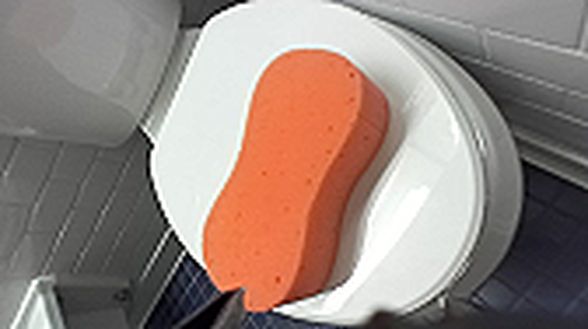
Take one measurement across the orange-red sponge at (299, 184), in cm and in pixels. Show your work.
Real span ≈ 10.3 cm
Edges: (238, 160), (345, 203)
Span in the image = sqrt((345 - 238)^2 + (203 - 160)^2) = 115 px
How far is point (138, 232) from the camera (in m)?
0.960
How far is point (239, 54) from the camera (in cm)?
42.8
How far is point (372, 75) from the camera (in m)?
0.291
